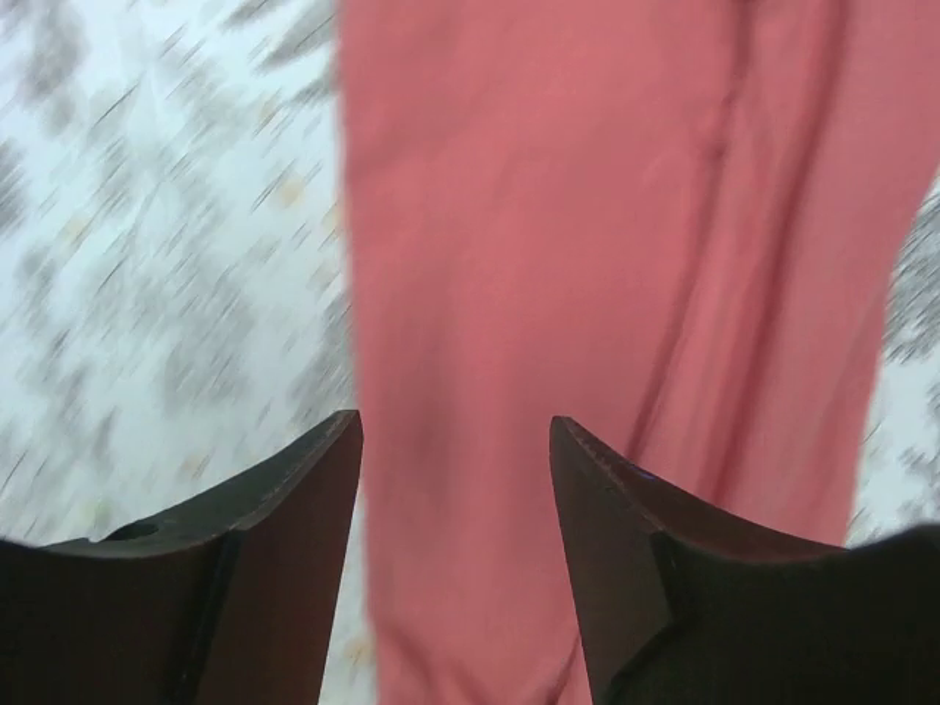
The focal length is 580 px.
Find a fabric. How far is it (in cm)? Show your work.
Position in the image: (632, 212)
Edge pixels: (357, 352), (877, 352)
Size in the image = 877 - 357 = 520 px
True size ≈ 22.6 cm
Distance = focal length · true size / size in the image = 580 · 22.6 / 520 = 25.2 cm
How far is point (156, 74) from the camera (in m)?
0.234
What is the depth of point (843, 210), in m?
0.232
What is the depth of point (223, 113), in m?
0.236
